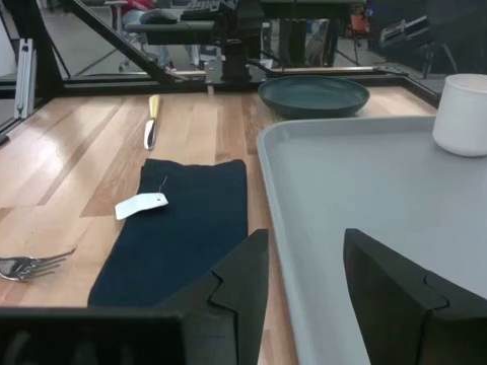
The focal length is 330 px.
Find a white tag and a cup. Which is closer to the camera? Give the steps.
White tag: at (146, 201), depth ≈ 33.0 cm
Cup: at (480, 95), depth ≈ 38.9 cm
Depths: 33.0 < 38.9
Answer: white tag
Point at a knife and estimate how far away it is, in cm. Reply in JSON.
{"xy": [150, 126], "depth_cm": 51.3}
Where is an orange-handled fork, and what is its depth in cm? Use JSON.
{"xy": [22, 268], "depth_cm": 26.9}
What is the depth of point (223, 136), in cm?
49.9
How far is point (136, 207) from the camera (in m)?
0.322
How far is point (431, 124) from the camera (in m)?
0.514
